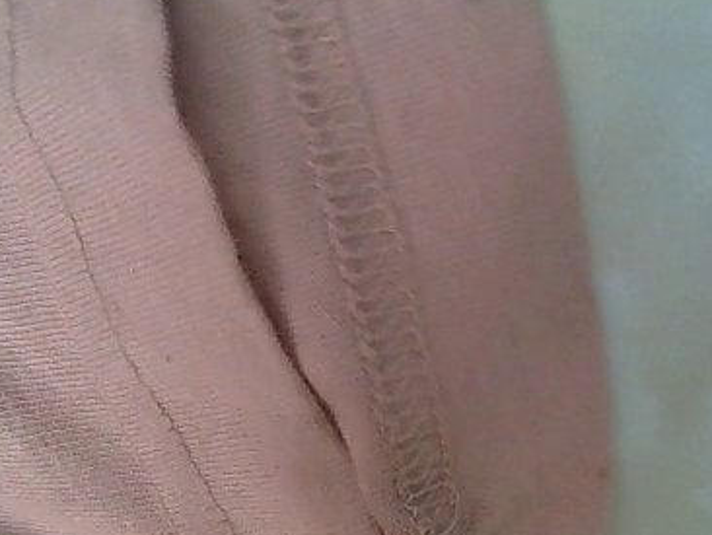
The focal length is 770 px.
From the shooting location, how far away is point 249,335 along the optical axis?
3.65 inches

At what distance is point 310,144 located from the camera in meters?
0.088

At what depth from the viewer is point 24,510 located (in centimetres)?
10.0

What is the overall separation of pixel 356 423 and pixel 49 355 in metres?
0.039

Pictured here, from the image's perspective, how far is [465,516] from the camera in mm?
89

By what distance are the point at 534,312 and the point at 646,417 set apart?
1.7 cm

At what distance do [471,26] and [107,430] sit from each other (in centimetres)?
6.4

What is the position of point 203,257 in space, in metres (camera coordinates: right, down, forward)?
(-0.018, -0.001, 0.093)

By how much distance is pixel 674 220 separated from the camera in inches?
3.07

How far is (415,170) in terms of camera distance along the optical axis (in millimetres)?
86

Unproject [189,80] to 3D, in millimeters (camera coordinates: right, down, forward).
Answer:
(-19, -21, 91)

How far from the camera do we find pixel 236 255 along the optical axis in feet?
0.302

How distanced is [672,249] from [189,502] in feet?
0.211

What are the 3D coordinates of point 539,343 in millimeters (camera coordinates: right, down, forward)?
(21, 9, 85)

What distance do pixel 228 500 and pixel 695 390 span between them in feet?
0.186

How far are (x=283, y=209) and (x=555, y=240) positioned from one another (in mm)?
31

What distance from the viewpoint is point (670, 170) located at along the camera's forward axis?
3.04 inches

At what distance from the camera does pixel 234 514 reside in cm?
9.4
